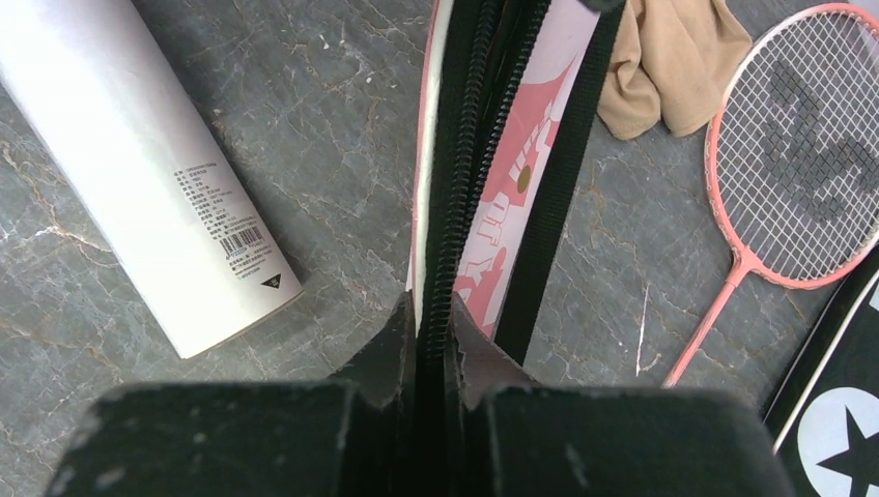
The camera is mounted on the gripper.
If the camera had to face the cloth seen at (x=682, y=46) squarely, which way would it rotate, right or left? Right
To move the thin pink racket seen at (x=792, y=140) off the picture by the shortest route, should it be slid left or right? Right
